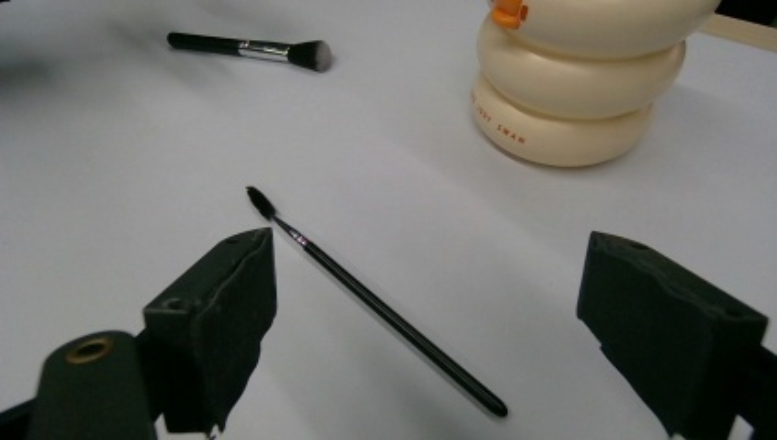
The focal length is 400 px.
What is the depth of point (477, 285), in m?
0.181
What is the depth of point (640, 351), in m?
0.078
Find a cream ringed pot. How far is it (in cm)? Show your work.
Position in the image: (565, 87)
Opposite edges: (481, 63), (670, 84)
Apparent span = √((670 − 481)² + (84 − 63)²) = 190 px
Real span ≈ 8.9 cm
Depth = focal length × real span / apparent span = 400 × 8.9 / 190 = 18.7 cm
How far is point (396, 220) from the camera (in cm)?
20.8
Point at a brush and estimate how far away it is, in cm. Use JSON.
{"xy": [435, 354], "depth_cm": 16.0}
